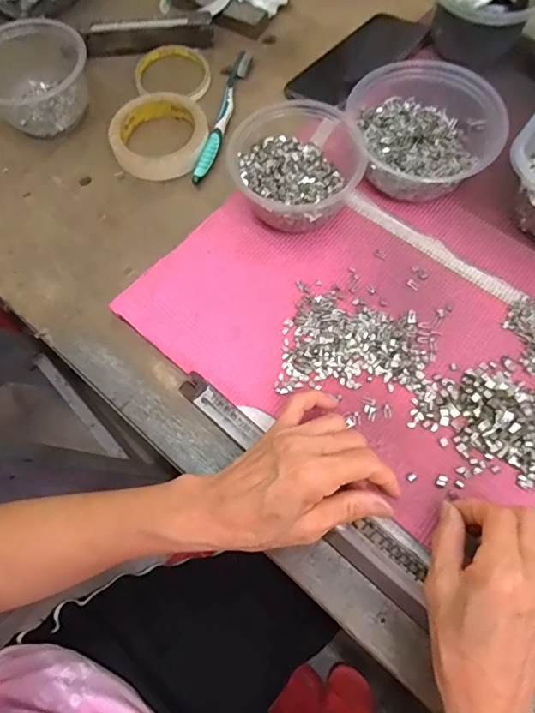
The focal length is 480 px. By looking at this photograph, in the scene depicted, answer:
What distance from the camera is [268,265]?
1.413 feet

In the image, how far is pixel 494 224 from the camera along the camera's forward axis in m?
0.444

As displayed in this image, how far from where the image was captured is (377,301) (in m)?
0.415

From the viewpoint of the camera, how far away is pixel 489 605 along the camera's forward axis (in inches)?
10.36

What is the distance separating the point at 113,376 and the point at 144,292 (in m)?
0.078

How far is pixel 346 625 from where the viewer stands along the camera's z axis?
1.105ft

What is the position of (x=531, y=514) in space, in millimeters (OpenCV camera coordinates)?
(167, 100, 304)

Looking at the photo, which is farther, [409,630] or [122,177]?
[122,177]

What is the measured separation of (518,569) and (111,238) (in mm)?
420

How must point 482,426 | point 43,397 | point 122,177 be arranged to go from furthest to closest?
point 43,397, point 122,177, point 482,426

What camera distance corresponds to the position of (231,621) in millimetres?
548

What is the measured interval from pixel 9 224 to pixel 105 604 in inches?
15.99

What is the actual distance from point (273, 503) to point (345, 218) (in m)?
0.272

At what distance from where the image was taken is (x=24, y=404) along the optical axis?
3.642 ft

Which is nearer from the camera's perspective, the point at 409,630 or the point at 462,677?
the point at 462,677

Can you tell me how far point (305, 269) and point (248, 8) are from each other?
0.354 metres

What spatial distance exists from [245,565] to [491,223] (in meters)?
0.458

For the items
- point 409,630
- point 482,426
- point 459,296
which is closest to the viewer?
point 409,630

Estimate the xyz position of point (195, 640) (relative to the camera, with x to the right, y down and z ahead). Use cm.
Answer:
(-8.1, 31.6, 53.2)

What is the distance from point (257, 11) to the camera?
1.818ft

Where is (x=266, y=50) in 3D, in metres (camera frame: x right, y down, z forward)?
(-0.001, -0.350, 0.548)

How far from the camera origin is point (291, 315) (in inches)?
16.18
